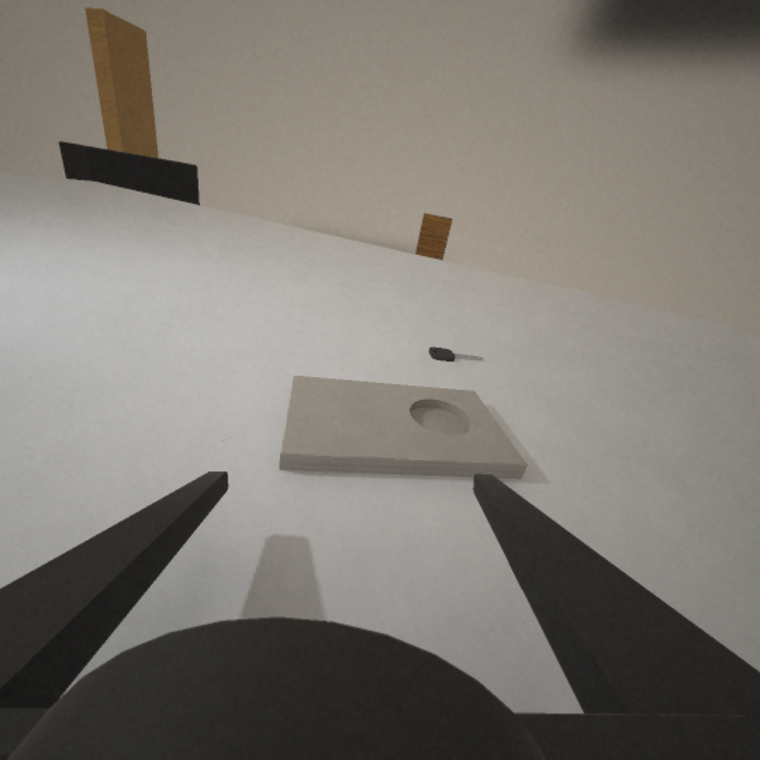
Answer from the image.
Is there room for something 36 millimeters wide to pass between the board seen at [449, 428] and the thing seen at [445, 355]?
Yes.
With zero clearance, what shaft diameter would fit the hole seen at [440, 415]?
40 millimeters.
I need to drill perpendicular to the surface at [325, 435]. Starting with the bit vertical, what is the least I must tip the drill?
0 deg.
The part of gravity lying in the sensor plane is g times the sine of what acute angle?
63 deg.
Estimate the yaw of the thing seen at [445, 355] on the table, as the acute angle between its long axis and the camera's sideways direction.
4 deg.
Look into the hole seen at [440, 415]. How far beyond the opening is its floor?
7 millimeters.
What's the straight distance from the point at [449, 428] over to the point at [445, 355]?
125 millimeters.
